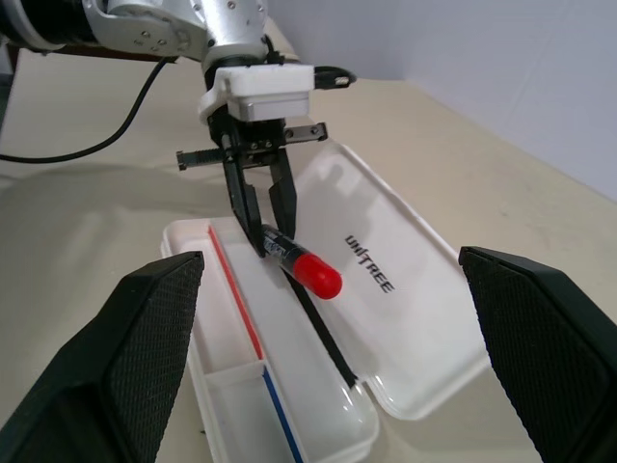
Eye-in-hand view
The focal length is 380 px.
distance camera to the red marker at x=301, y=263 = 221 millimetres
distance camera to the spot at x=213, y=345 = 243 millimetres
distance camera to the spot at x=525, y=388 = 73 millimetres
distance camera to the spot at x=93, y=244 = 301 millimetres
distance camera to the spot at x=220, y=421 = 207 millimetres
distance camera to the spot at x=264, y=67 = 202 millimetres
